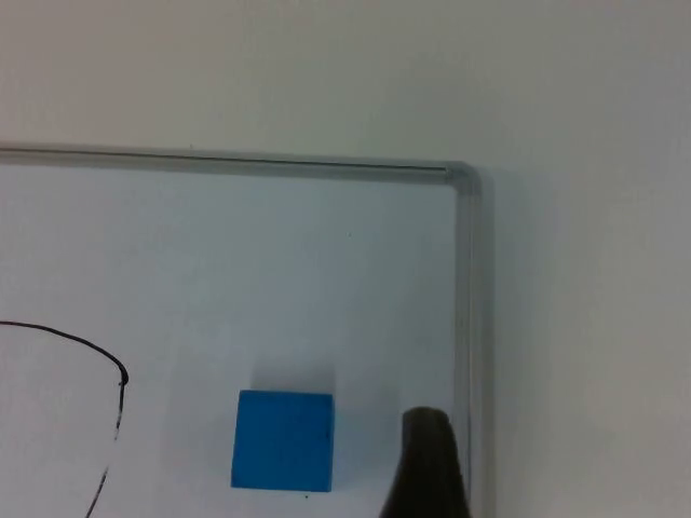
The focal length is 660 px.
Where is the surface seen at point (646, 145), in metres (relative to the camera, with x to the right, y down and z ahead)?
(0.206, -0.091, 0.452)

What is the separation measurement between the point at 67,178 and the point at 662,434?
414 mm

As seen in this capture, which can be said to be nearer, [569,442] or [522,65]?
[569,442]

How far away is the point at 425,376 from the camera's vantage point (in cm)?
40.1

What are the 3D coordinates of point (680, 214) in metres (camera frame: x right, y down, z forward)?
(0.220, -0.042, 0.434)

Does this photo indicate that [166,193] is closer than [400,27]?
Yes

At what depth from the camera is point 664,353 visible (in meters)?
0.40

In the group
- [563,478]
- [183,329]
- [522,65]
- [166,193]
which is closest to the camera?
[563,478]

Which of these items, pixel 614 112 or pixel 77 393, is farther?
pixel 614 112

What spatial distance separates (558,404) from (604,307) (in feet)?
0.23

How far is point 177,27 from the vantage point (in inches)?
19.78

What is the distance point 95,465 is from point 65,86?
0.903 feet

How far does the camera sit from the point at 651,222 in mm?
433

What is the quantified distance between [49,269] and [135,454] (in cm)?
13.6

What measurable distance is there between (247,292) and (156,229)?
0.255ft

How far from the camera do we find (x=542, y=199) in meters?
0.44

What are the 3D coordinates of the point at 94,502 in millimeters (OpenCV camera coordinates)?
(-144, 130, 383)

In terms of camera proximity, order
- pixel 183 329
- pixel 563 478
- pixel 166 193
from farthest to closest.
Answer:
pixel 166 193, pixel 183 329, pixel 563 478

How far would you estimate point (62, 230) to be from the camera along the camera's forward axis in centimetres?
44.1

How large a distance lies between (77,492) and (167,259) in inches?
5.89

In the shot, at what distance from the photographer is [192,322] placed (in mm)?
417

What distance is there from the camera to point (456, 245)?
1.409ft

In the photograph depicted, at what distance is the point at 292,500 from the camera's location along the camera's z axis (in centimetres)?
37.9
